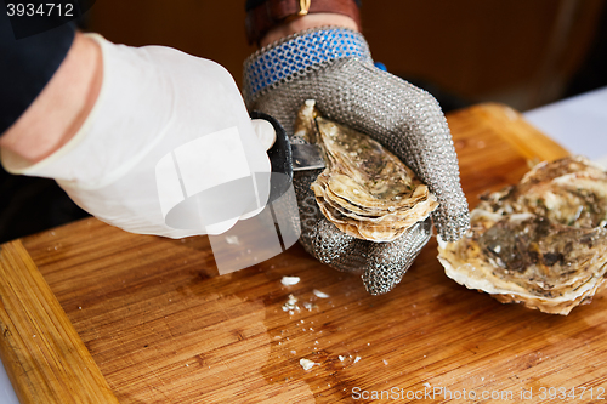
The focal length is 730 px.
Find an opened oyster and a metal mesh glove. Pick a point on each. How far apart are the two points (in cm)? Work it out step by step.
Opened oyster: pixel (363, 181), depth ≈ 48.1 cm
Metal mesh glove: pixel (373, 117), depth ≈ 49.3 cm
Gap in the image plane ≈ 4.4 cm
Depth gap = 49.3 − 48.1 = 1.2 cm
Straight-line distance = √(gap in the image plane² + depth gap²) = √(4.4² + 1.2²) = 4.6 cm
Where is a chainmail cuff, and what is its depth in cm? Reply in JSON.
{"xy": [300, 57], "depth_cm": 48.9}
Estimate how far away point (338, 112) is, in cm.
50.5
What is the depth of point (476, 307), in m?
0.51
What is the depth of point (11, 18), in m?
0.35
